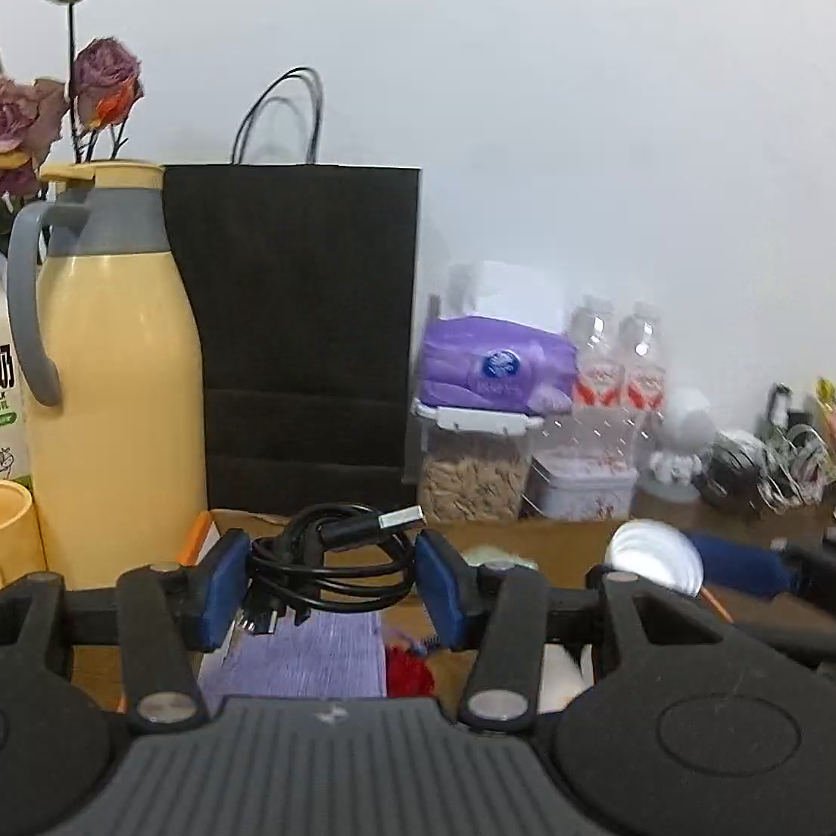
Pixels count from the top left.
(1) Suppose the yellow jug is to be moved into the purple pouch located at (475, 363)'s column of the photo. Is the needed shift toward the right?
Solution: yes
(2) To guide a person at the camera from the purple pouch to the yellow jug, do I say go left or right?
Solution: left
